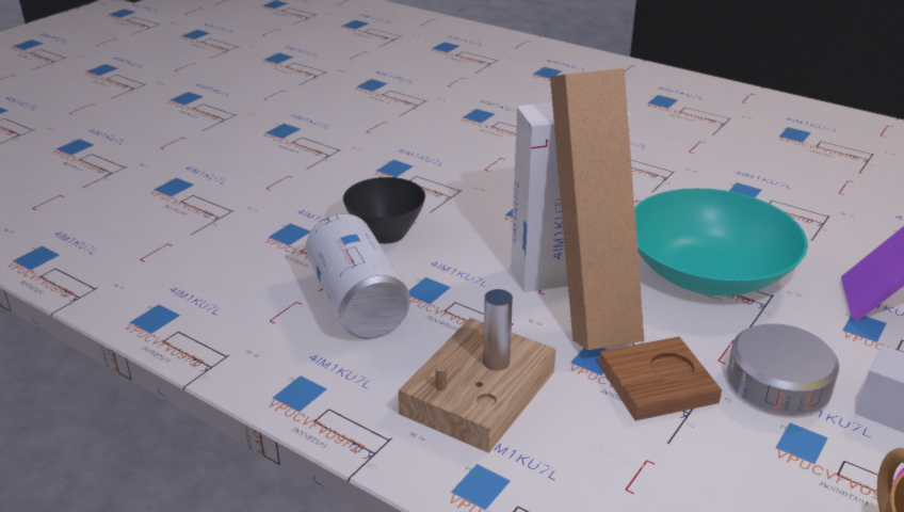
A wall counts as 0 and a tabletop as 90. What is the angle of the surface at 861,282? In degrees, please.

34

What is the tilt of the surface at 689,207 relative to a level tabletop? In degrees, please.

56

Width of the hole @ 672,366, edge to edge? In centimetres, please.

3.7

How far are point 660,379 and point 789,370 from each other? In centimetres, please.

10.1

